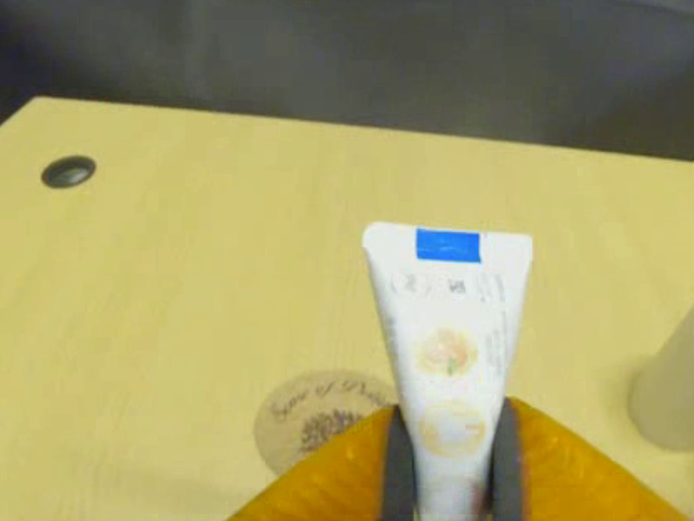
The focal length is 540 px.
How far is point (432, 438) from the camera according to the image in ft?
0.397

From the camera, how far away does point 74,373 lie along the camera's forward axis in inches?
12.11

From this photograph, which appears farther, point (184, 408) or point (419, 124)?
point (419, 124)

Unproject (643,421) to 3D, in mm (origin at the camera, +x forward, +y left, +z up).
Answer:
(280, -173, -121)

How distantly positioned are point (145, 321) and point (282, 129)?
31.7cm

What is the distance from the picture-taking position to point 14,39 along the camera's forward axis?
69.4 centimetres

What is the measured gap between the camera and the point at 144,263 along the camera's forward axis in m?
0.395

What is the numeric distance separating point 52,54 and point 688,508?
38.36 inches

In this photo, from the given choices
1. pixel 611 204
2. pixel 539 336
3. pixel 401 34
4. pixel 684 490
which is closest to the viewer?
pixel 684 490

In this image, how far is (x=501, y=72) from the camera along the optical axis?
25.38 inches

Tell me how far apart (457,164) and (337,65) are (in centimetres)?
26.1

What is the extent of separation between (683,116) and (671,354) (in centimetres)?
57.4

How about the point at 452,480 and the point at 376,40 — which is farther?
the point at 376,40

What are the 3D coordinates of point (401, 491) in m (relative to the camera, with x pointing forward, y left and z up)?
(0.108, -0.009, -0.058)

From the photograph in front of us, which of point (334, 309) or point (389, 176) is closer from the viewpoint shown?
point (334, 309)

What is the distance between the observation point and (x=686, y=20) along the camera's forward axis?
525mm

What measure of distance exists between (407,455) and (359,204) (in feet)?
1.222

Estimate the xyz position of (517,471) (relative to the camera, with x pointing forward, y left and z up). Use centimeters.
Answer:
(11.0, -3.6, -5.7)

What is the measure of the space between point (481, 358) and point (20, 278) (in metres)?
0.384

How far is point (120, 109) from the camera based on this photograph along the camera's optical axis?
1.932 feet

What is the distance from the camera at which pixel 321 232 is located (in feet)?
1.451

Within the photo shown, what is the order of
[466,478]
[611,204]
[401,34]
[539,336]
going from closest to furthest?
[466,478]
[539,336]
[611,204]
[401,34]

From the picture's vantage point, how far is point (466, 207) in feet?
1.569
